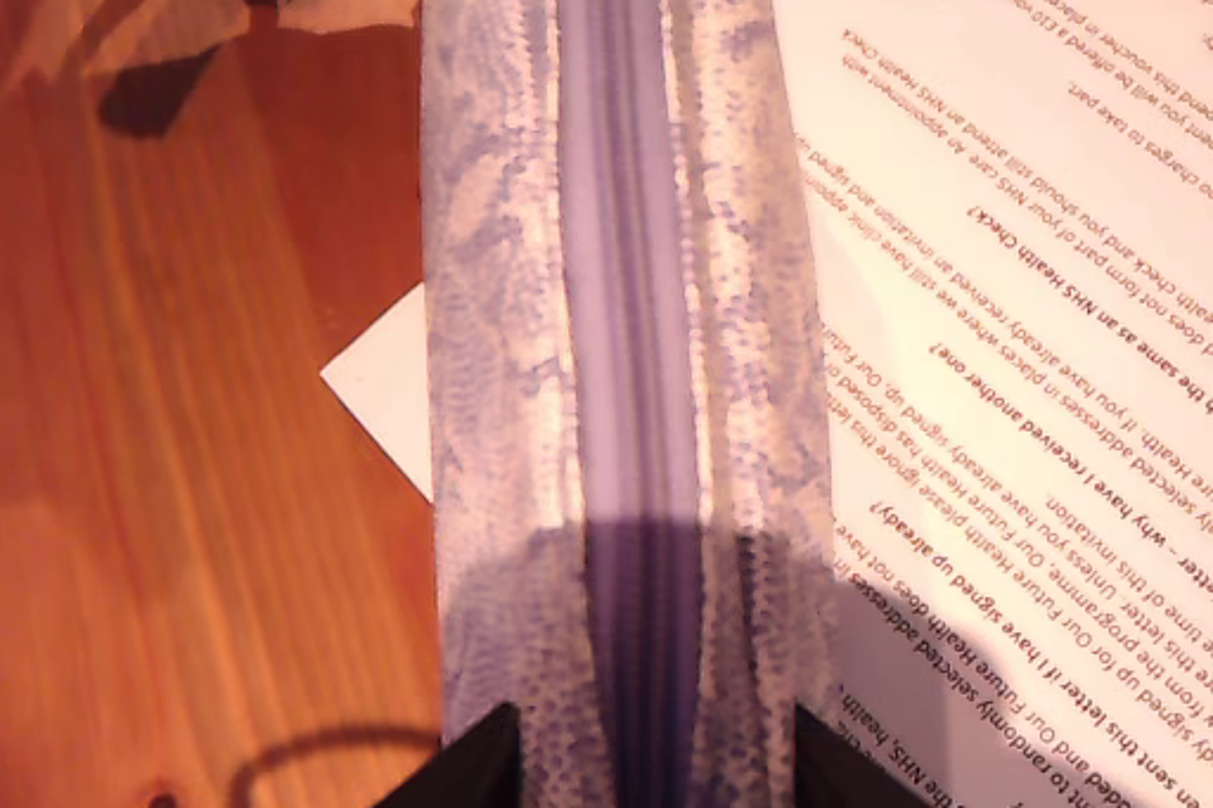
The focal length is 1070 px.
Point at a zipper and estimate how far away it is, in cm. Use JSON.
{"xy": [619, 193], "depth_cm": 12.0}
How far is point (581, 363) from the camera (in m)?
0.11
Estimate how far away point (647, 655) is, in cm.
10.4
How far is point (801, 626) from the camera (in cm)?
11.2
